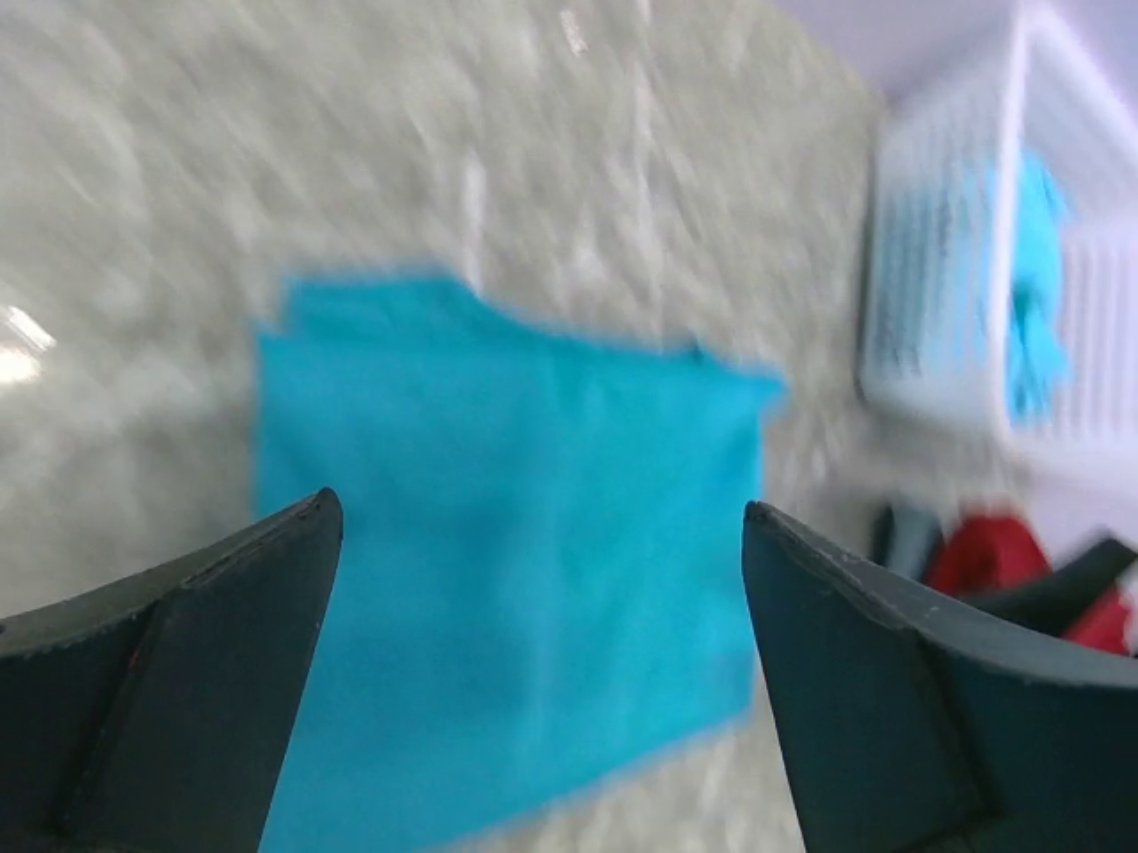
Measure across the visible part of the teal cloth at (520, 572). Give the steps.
True span ≈ 20.4 cm
Edges: (520, 324), (520, 814)
Apparent span = 814 − 324 = 490 px
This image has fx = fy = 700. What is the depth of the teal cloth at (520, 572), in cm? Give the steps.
Depth = focal length × true span ÷ apparent span = 700 × 20.4 ÷ 490 = 29.1 cm
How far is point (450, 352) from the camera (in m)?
0.266
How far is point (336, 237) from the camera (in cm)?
25.7
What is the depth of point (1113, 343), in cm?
60.0
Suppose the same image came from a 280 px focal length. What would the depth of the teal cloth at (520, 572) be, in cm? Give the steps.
Depth = focal length × true span ÷ apparent span = 280 × 20.4 ÷ 490 = 11.7 cm
